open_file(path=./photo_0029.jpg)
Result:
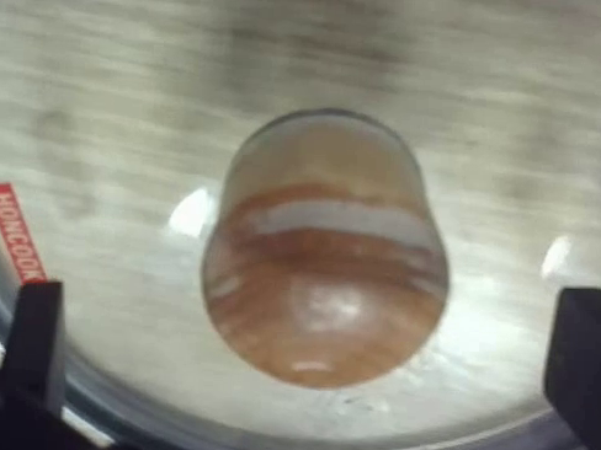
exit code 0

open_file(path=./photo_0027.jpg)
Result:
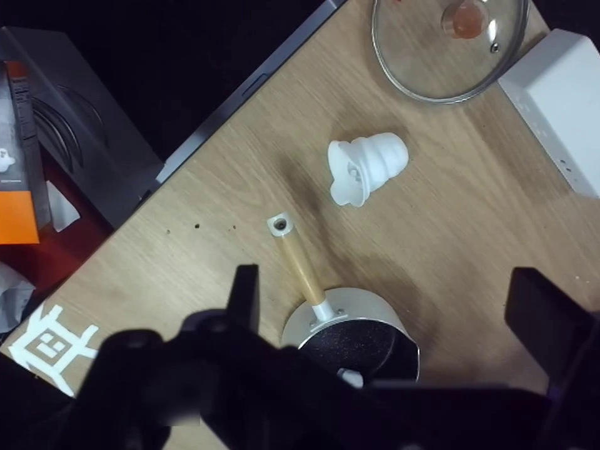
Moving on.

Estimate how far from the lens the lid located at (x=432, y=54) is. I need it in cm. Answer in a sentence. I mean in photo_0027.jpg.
The distance from the camera to the lid located at (x=432, y=54) comes out to 51.1 centimeters.
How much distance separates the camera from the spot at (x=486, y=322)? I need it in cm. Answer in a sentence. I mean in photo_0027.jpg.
The range from the camera to the spot at (x=486, y=322) is 65.4 centimeters.
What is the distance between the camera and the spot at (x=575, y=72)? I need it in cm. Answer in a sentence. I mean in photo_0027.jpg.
Seen from the camera, the spot at (x=575, y=72) lies at a depth of 47.8 centimeters.
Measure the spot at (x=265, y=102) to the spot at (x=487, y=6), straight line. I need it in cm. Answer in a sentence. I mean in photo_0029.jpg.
The actual distance between the spot at (x=265, y=102) and the spot at (x=487, y=6) is close to 4.7 centimeters.
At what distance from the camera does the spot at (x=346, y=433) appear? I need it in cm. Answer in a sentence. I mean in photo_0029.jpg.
The spot at (x=346, y=433) sits 22.9 centimeters from the camera.
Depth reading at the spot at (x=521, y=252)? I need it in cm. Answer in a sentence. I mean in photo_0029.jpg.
From the lens, the spot at (x=521, y=252) is about 20.9 centimeters away.
